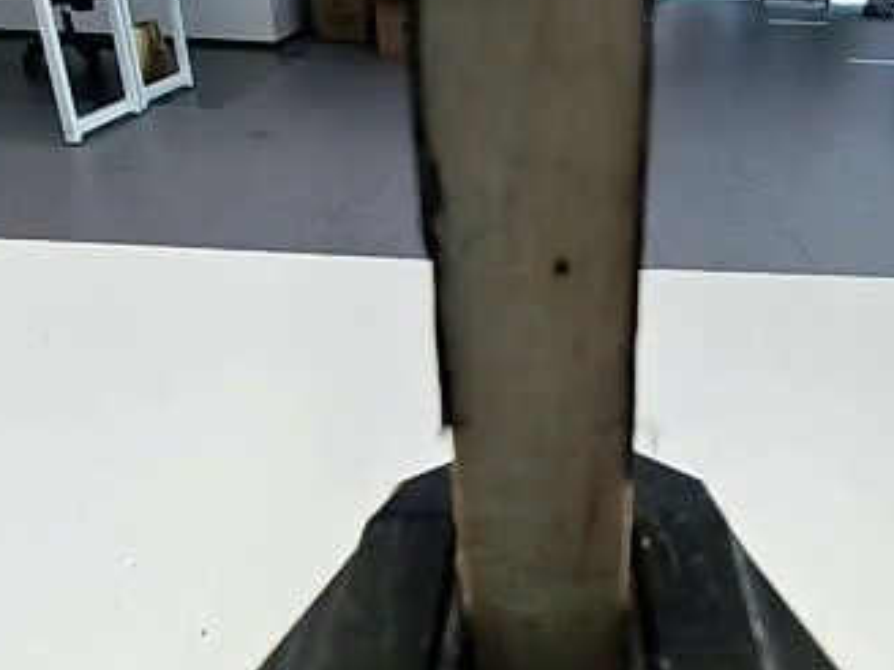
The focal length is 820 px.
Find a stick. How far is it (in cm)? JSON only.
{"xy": [532, 4], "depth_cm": 4.7}
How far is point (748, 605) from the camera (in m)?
0.066
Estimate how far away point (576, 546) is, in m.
0.062
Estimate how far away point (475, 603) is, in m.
0.064
